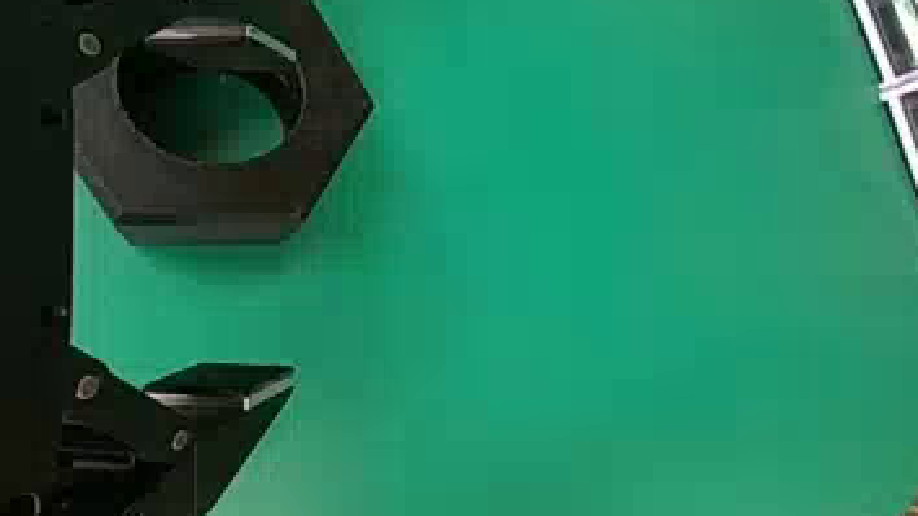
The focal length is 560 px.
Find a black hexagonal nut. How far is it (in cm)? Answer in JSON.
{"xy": [177, 200], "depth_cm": 16.7}
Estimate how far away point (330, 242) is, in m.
0.23
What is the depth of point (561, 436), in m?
0.27
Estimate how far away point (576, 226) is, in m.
0.29
